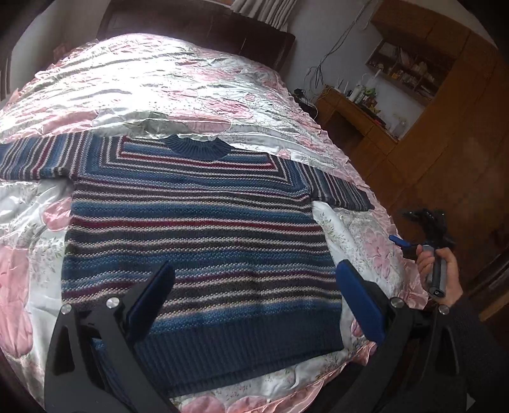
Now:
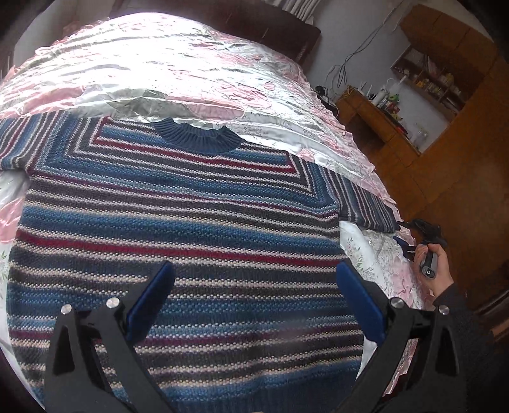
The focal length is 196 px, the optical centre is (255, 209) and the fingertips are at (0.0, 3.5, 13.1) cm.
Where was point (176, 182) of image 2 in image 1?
[188, 181]
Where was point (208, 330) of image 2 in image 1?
[222, 269]
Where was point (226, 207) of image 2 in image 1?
[225, 194]
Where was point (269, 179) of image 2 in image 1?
[255, 175]
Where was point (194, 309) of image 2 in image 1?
[212, 256]
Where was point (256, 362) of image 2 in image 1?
[256, 292]
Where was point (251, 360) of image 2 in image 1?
[252, 290]
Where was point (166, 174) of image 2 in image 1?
[180, 176]
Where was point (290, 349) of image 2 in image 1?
[279, 284]
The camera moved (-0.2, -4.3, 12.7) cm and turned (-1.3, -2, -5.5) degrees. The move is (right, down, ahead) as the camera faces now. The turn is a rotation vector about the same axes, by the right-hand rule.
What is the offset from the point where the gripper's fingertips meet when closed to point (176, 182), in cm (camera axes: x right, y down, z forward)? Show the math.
Match in image 1: (188, 181)
Lens distortion: too large to triangulate
Depth by eye ~ 27.7 cm
Right of the camera ~ -12.0 cm
Down from the camera ~ -4.0 cm
From the fingertips = (right, down, depth) - fingertips = (-12.0, -4.0, 27.7) - (0.0, 3.5, 13.1) = (-12.0, -7.5, 14.6) cm
Would closing now pinch that exact spot? no
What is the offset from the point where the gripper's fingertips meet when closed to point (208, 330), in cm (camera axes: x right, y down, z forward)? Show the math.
Match in image 1: (222, 269)
Lens distortion: too large to triangulate
Depth by eye ~ 16.9 cm
Right of the camera ~ -4.8 cm
Down from the camera ~ 12.5 cm
From the fingertips = (right, down, depth) - fingertips = (-4.8, 12.5, 16.9) - (0.0, 3.5, 13.1) = (-4.8, 9.0, 3.8) cm
Would closing now pinch that exact spot? no
